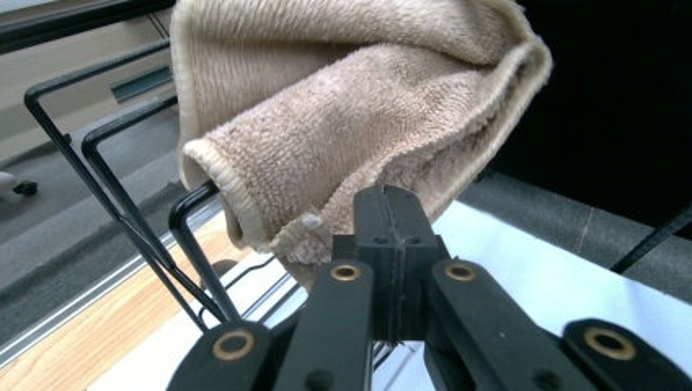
Quick one: how much further out is the point at [529, 202] than the point at [658, 54], in millimeters? Approximately 424 mm.
Depth reading at the point at [612, 35], in millimeters? Approximately 885 mm.
delta depth the point at [17, 171] vs the point at [611, 158], in millimeters? Approximately 423 mm.
Can you tell me which is farther away, the point at [87, 372] or the point at [580, 196]? The point at [580, 196].
Please compute the straight-line distance between the point at [658, 54] and the point at [87, 372]. (Unit: millimeters) Approximately 1249 mm.
